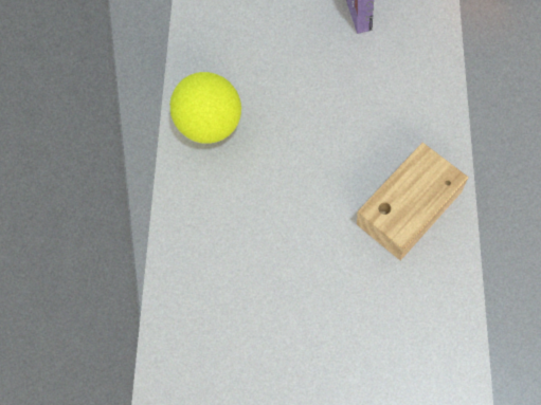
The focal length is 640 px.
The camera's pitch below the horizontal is 67°.
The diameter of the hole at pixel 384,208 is 1.0 centimeters.
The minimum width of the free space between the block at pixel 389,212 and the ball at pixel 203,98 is 12.2 centimeters.
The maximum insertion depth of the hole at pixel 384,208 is 1.9 centimeters.
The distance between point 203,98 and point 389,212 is 16.6 centimeters.
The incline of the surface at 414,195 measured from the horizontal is 0°.
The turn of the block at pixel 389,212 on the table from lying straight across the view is 46°.
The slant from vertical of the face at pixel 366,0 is 0°.
